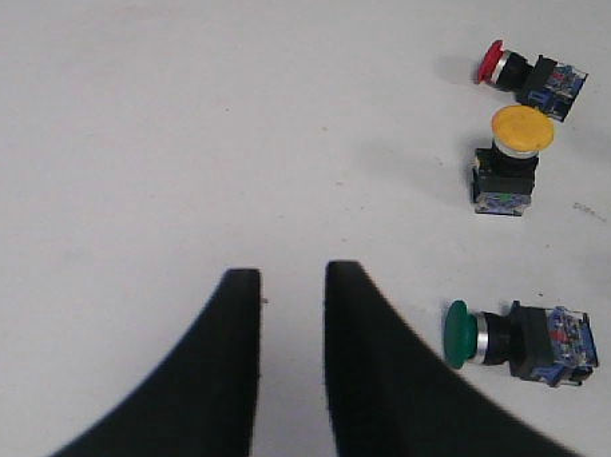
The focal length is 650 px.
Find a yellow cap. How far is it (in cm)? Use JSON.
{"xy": [523, 128], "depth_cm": 40.5}
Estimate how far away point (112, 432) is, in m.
0.065
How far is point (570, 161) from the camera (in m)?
0.488
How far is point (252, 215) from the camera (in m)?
0.448
